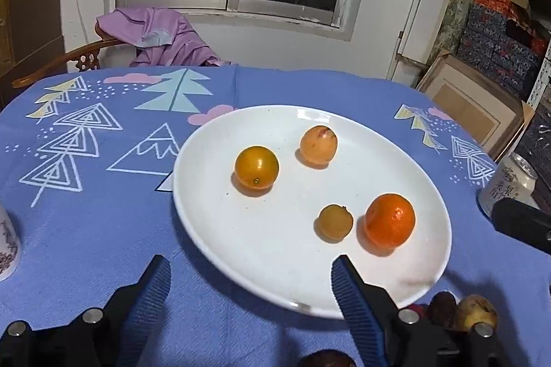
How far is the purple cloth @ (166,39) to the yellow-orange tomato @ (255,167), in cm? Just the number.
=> 82.5
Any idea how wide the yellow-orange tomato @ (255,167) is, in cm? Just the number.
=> 3.7
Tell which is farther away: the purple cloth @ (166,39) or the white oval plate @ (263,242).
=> purple cloth
